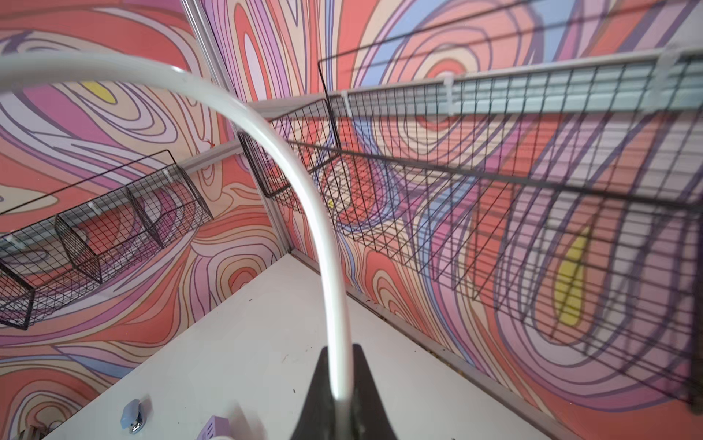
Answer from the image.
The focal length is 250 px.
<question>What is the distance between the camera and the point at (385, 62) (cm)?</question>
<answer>34.3 cm</answer>
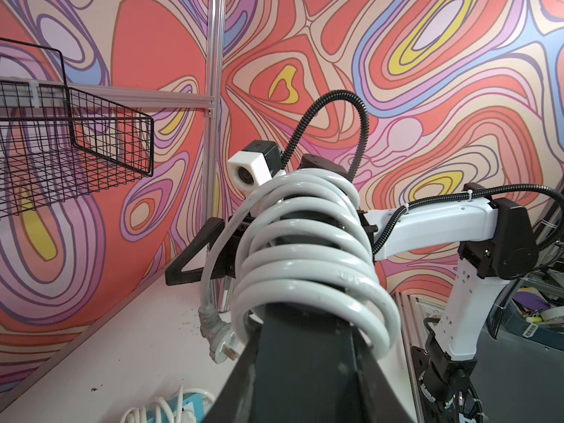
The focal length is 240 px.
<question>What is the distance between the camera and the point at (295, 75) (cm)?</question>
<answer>66.6 cm</answer>
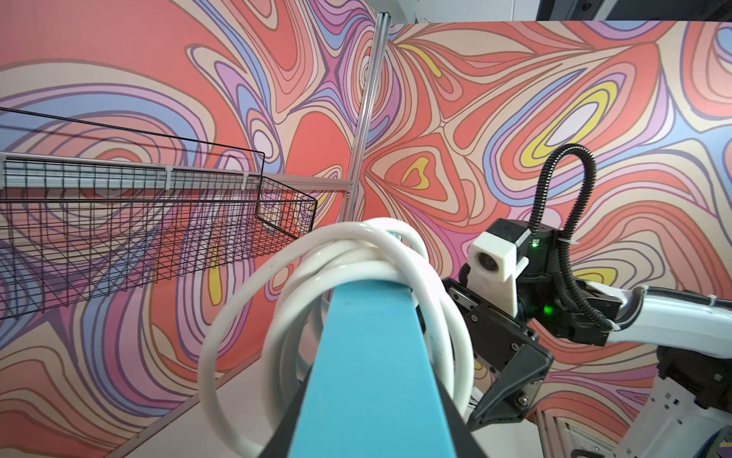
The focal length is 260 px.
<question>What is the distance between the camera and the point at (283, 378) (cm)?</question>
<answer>9.6 cm</answer>
